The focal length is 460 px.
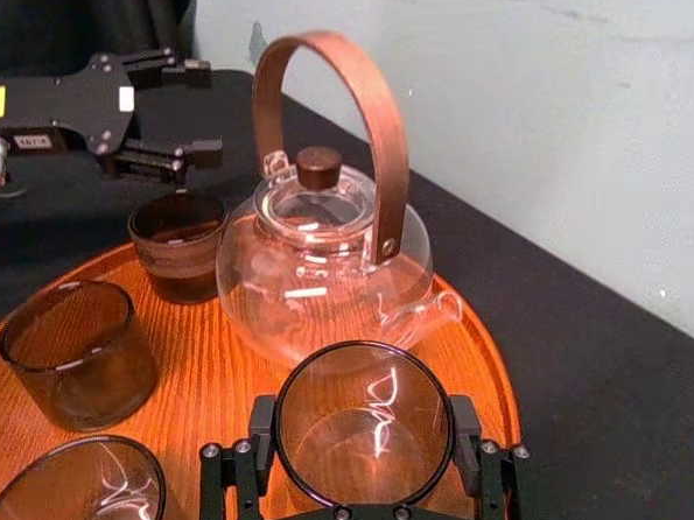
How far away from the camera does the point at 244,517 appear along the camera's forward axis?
0.135 m

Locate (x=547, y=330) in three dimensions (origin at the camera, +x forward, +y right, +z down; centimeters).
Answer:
(32.5, 14.3, 5.0)

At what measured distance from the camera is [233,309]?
28.2cm

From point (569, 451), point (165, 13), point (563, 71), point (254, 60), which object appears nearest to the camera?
point (569, 451)

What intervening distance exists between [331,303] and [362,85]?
0.376 feet

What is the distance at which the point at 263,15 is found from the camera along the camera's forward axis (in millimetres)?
662

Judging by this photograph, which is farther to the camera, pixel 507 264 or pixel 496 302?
pixel 507 264

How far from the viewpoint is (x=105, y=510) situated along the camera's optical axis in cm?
22.2

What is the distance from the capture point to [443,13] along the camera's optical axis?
40.4cm

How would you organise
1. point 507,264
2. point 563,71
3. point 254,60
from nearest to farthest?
point 563,71 → point 507,264 → point 254,60

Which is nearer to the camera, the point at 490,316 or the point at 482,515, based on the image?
the point at 482,515

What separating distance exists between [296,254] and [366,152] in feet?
1.008

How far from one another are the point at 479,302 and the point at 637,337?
11.0 cm

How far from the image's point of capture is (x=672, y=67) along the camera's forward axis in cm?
28.1

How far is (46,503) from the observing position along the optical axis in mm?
191

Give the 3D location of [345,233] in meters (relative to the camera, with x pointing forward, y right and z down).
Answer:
(0.253, -0.001, -0.014)

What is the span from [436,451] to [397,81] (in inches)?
15.91

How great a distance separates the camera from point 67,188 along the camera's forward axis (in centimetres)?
46.9

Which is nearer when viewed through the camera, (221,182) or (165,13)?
(221,182)

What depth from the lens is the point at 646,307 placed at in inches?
13.70

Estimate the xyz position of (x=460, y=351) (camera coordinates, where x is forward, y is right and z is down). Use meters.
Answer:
(0.305, 0.076, 0.061)

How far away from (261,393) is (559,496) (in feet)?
0.573

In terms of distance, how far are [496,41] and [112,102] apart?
0.954 ft
